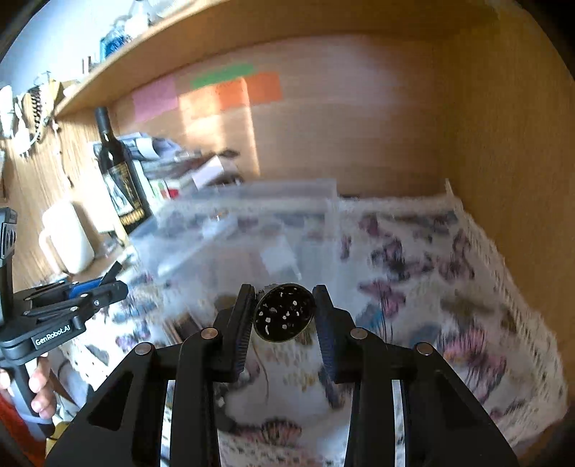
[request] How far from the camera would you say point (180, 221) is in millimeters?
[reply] 395mm
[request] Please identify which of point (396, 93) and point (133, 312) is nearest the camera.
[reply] point (133, 312)
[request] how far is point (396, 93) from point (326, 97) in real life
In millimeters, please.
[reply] 132mm
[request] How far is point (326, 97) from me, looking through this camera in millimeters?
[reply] 339mm
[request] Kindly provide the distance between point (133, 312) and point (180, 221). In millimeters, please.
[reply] 213mm
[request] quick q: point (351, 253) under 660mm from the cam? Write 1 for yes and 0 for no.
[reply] 1
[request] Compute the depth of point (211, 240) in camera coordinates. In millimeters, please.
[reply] 315mm
